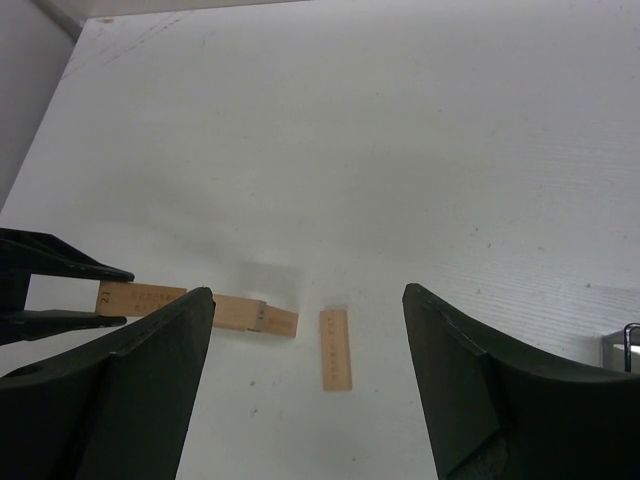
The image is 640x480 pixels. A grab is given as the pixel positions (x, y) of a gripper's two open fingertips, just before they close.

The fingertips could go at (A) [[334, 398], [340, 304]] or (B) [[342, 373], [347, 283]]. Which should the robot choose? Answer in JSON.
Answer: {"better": "A", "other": "finger_hits_object"}

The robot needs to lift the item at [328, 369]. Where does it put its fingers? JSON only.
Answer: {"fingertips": [[333, 398], [341, 304]]}

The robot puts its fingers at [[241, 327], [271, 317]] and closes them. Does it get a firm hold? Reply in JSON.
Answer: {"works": false, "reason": "too_narrow"}

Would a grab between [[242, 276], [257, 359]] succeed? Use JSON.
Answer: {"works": true}

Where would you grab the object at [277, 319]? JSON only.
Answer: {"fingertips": [[252, 344], [259, 290]]}

